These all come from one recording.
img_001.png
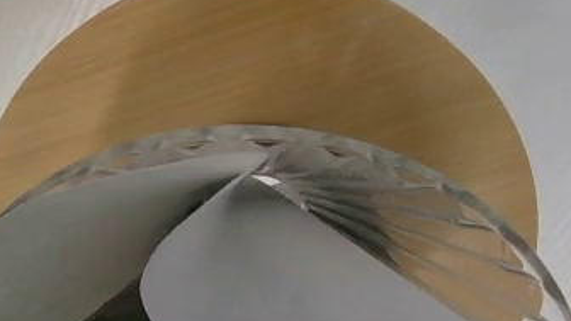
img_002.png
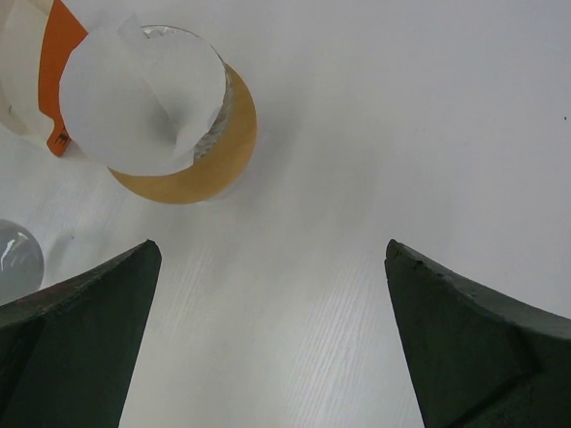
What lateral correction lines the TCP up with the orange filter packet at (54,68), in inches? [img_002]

Left by 7.9 inches

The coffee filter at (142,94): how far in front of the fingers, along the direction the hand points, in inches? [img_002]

About 5.7 inches

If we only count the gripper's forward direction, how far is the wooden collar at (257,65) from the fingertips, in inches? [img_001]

About 0.4 inches

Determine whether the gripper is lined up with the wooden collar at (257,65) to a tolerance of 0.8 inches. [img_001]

Nope

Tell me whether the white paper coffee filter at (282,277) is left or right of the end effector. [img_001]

Right

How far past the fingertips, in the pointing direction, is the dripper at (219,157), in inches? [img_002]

About 4.8 inches

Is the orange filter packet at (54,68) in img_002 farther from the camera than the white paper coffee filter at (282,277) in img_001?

Yep

